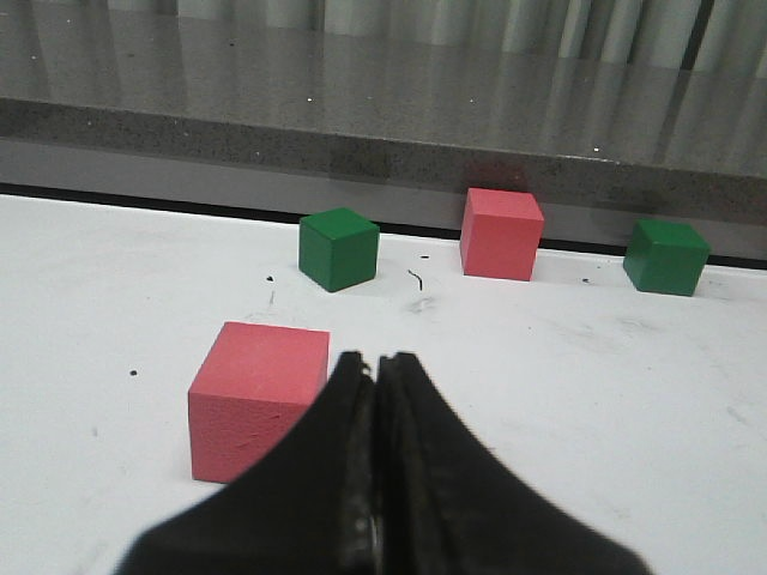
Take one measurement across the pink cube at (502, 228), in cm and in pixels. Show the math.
True size ≈ 8.0 cm
Edge pixels: (497, 276), (506, 191)
Apparent size = √((506 − 497)² + (276 − 191)²) = 85 px
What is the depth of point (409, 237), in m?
0.581
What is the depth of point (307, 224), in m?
0.473
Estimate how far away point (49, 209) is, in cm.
56.4
